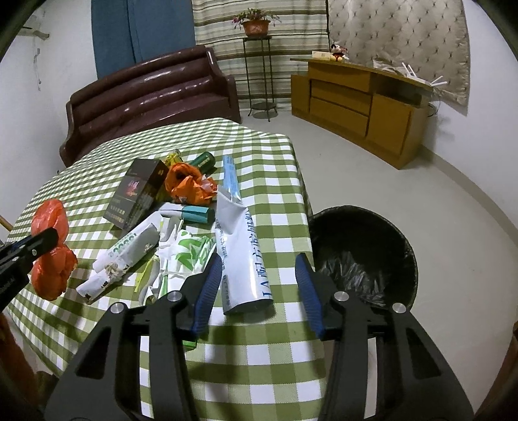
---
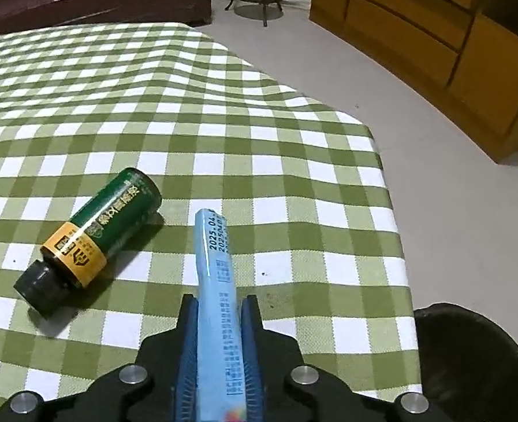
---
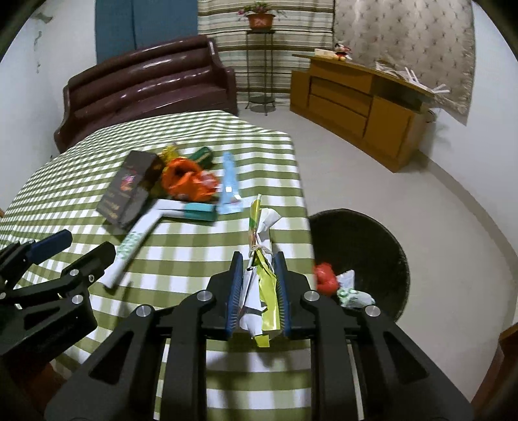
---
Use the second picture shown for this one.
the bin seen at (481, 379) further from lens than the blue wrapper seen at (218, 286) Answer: yes
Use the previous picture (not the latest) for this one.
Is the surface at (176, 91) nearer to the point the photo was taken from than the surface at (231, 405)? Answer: no
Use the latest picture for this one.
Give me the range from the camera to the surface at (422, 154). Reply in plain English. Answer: Somewhere near 51.7 inches.
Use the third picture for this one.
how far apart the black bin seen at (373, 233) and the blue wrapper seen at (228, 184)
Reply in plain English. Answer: Close to 10.6 inches.
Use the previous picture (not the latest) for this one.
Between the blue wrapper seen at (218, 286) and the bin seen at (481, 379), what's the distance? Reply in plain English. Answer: ~11.4 inches
